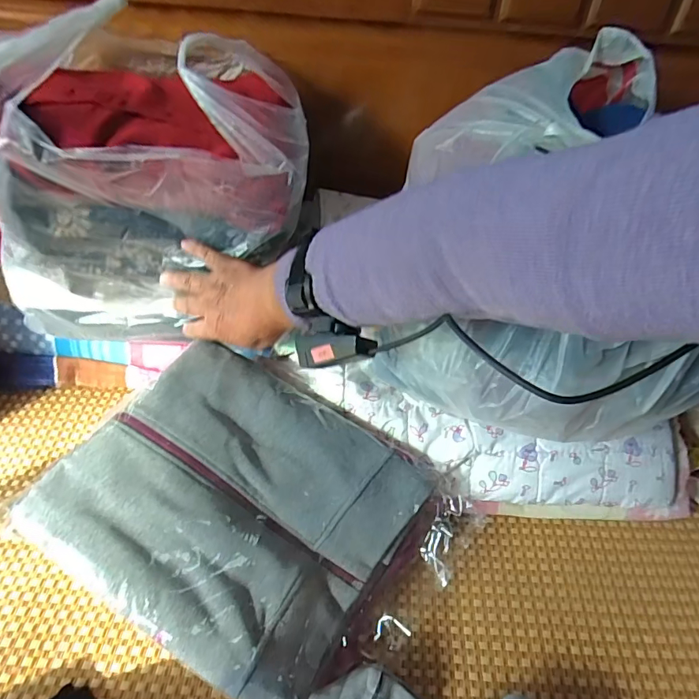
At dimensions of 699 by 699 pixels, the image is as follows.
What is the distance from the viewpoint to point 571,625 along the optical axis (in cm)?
44.9

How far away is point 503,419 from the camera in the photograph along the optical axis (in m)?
0.41

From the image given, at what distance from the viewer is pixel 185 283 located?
515 mm

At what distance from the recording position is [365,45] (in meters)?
0.59

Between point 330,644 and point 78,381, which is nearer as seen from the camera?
point 330,644

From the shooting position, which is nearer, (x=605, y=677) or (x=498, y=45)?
(x=605, y=677)

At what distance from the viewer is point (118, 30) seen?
1.943ft

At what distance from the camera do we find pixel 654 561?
499mm

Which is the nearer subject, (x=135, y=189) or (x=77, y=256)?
(x=135, y=189)

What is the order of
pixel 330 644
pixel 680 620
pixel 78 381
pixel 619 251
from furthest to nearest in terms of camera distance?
pixel 78 381 > pixel 680 620 > pixel 330 644 > pixel 619 251

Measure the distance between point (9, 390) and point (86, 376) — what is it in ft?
0.34

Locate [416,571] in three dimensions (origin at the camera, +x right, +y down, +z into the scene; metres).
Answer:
(0.079, 0.259, 0.496)

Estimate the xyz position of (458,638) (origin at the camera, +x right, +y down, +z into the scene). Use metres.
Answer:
(0.116, 0.306, 0.442)

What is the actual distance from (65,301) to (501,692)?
0.63m

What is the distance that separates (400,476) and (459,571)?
0.15 metres

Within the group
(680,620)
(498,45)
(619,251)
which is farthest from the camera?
(498,45)

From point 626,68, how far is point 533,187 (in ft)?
1.20

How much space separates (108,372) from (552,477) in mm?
592

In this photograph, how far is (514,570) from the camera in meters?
0.49

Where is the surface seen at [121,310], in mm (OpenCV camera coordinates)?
(-270, -40, 565)

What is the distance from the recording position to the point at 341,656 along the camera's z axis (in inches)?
15.13

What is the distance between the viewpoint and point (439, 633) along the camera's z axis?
0.45 meters

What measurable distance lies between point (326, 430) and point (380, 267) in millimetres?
223
